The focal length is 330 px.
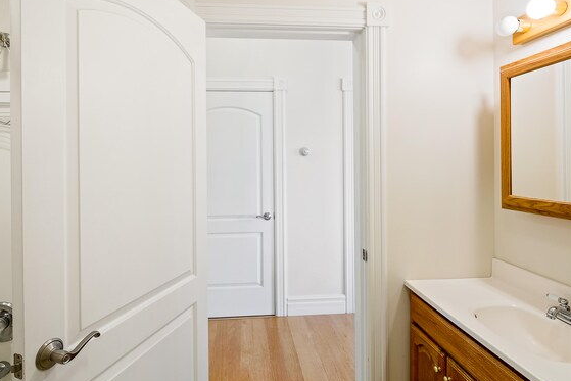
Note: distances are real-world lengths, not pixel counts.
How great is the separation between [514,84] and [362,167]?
0.71m

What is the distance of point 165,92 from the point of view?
1.11m

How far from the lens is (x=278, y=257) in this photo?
2.95 m

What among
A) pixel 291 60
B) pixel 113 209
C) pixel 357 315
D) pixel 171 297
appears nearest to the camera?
pixel 113 209

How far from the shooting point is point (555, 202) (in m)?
1.24

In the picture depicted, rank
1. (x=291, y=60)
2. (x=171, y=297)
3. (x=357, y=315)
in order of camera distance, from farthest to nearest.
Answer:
(x=291, y=60) > (x=357, y=315) > (x=171, y=297)

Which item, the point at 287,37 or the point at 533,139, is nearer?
the point at 533,139

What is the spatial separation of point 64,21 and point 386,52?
1.29 meters

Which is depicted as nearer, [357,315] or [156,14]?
[156,14]

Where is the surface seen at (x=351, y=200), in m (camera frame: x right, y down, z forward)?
(0.61, 0.09, 3.06)

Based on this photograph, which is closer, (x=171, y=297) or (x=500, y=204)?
(x=171, y=297)

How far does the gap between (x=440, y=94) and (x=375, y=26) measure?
0.44m

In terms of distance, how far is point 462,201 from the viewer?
1.61 metres

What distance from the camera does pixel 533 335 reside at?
123cm

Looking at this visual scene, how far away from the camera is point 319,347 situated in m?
2.50

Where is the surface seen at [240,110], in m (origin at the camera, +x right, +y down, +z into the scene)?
(-0.40, -0.71, 2.89)

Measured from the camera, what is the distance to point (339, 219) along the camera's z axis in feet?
10.0

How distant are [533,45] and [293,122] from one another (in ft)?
6.03

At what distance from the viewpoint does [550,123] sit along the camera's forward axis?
127cm

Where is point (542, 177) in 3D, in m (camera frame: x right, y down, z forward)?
(0.99, -0.05, 1.30)

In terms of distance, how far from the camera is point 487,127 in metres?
1.61

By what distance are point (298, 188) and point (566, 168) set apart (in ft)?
6.53

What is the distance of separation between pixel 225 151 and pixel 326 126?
3.11ft
